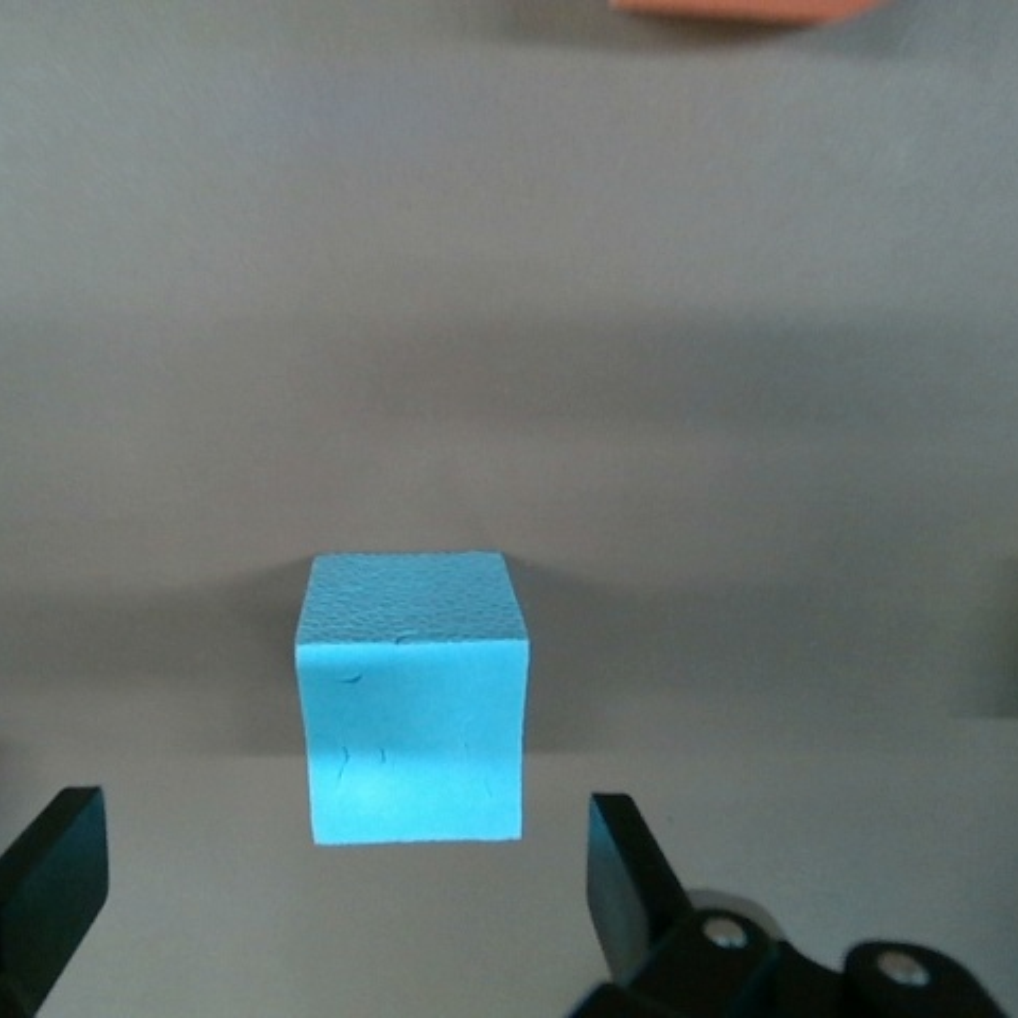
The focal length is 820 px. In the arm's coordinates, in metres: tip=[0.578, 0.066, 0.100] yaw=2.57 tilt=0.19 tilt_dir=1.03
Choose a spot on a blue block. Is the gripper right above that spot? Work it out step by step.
Blue block: at (410, 641)
Where the gripper would land: (362, 688)
Gap right in the image ≈ 0.014 m
Gap up in the image ≈ 0.012 m
Image right, in the arm's axes = (cos(yaw), sin(yaw)) = (cos(2.57), sin(2.57)) = (-0.841, 0.541)
Image up, in the arm's axes = (-sin(yaw), cos(yaw)) = (-0.541, -0.841)
Move = gap right * image right + gap up * image up = 0.014 * (-0.841, 0.541) + 0.012 * (-0.541, -0.841) = (-0.018, -0.003) m
Goal = tip + move = (0.578, 0.066) + (-0.018, -0.003) = (0.560, 0.063) m
Distance to move = sqrt((-0.018)^2 + (-0.003)^2) = 0.018 m
Lined up (within 0.02 m)? 0.018 < 0.02, so yes
